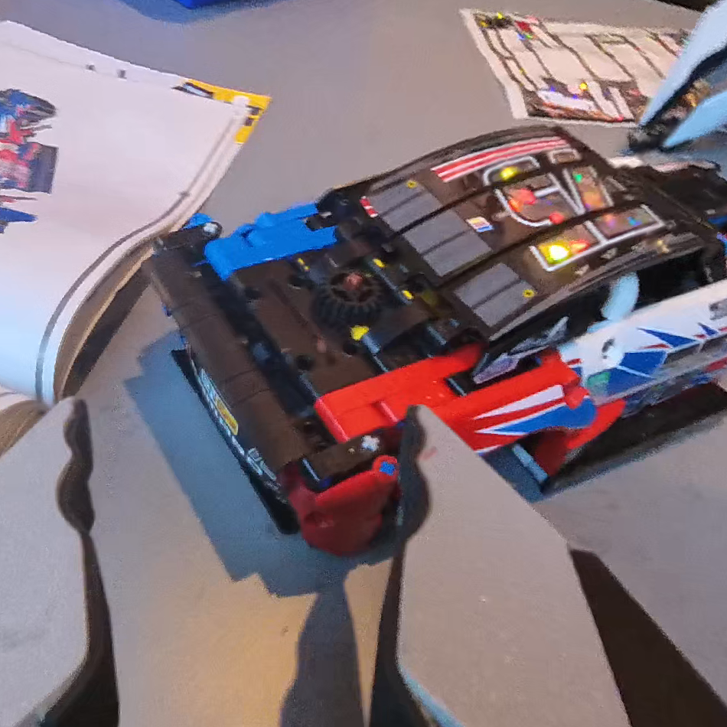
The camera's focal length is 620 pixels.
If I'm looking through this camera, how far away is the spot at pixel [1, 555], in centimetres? Roughly 7.6 centimetres.
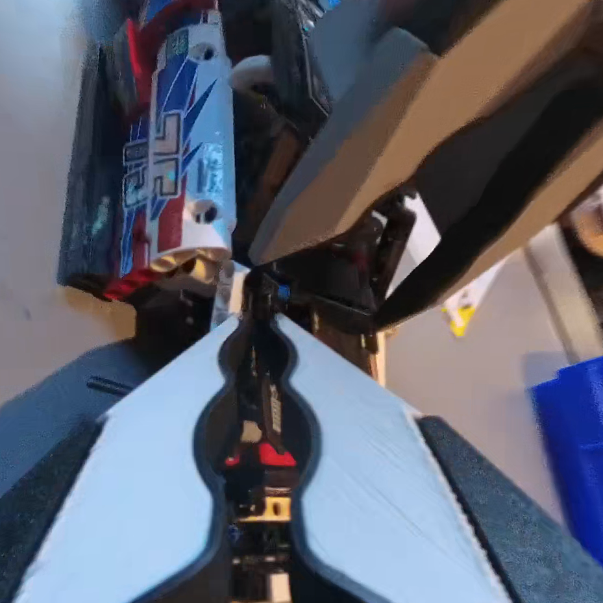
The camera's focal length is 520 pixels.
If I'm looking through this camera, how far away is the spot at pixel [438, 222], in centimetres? Roughly 19.3 centimetres.
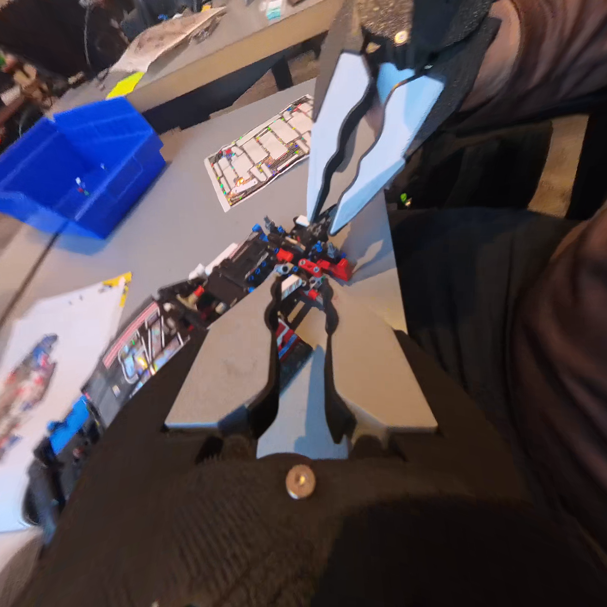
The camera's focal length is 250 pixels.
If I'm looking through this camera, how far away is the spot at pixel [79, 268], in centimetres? Roughly 39.6 centimetres.
